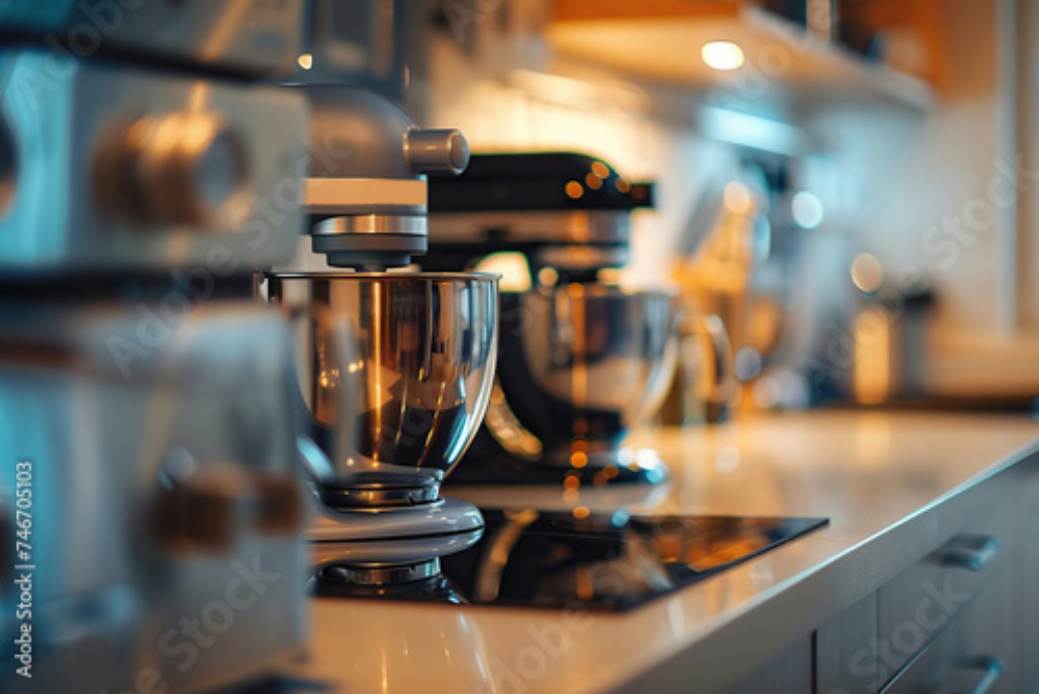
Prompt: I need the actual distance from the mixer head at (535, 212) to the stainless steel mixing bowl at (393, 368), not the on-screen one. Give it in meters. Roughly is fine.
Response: 0.5

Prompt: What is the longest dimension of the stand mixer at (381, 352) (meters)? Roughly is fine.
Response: 0.4

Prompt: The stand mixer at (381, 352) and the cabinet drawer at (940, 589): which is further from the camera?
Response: cabinet drawer

